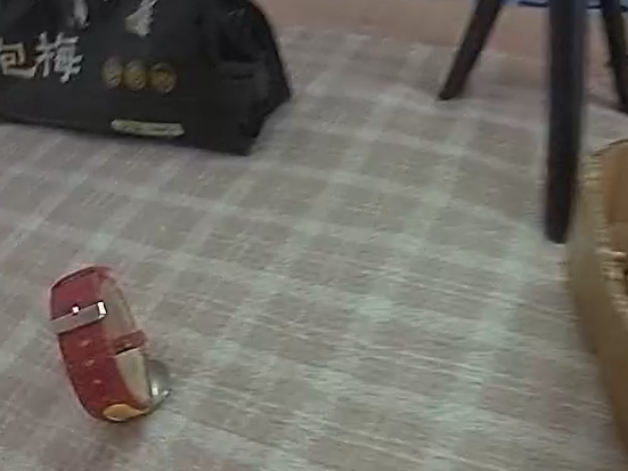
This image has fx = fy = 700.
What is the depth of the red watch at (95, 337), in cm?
25.0
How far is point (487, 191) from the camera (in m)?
0.338
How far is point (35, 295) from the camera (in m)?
0.322
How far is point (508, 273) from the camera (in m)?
0.295
